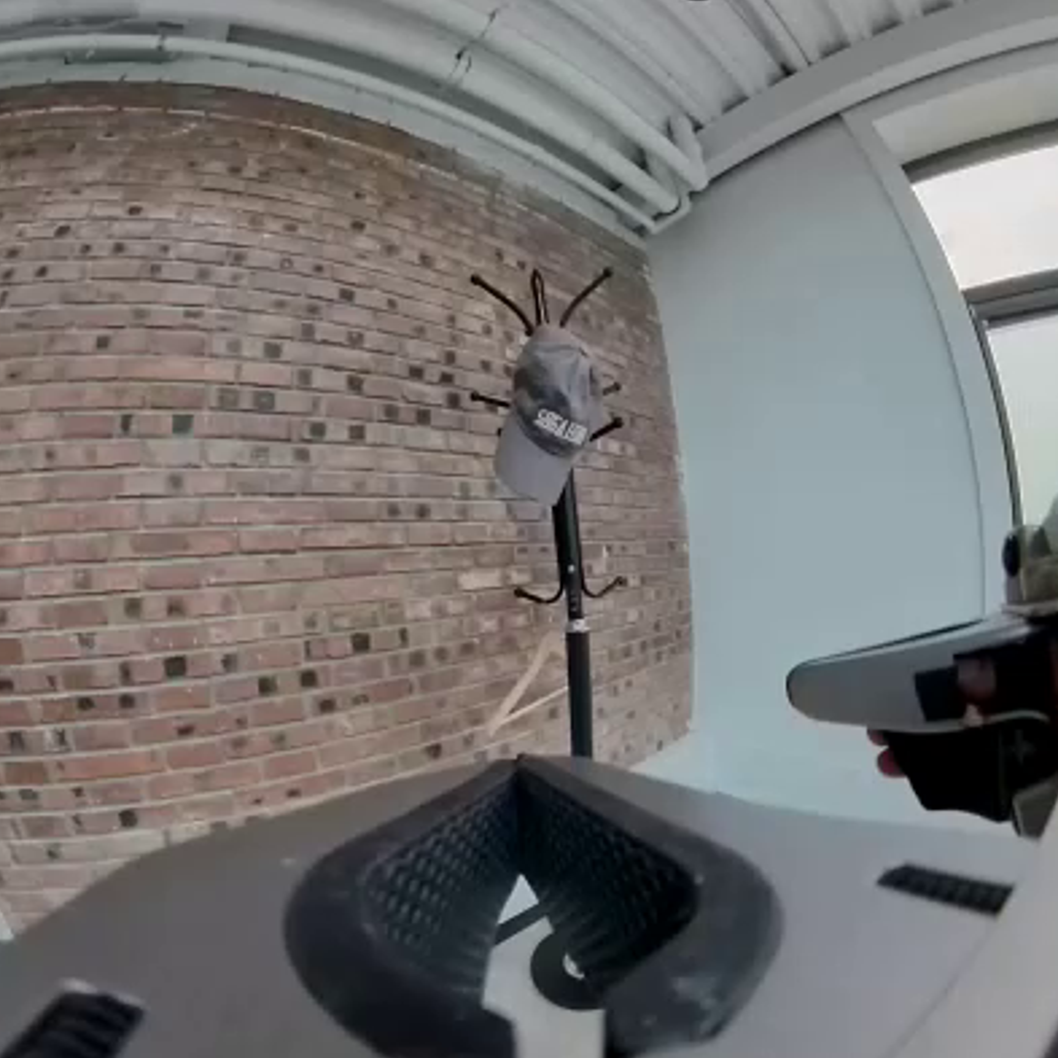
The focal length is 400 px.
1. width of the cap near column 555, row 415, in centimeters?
Approximately 13.5 centimeters
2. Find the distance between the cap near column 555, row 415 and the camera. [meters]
Approximately 0.574 meters
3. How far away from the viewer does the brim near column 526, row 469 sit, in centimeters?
Approximately 61.4 centimeters
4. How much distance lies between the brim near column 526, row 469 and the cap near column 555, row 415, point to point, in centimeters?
Approximately 9.3 centimeters
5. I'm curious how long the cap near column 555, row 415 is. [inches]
Approximately 10.0 inches
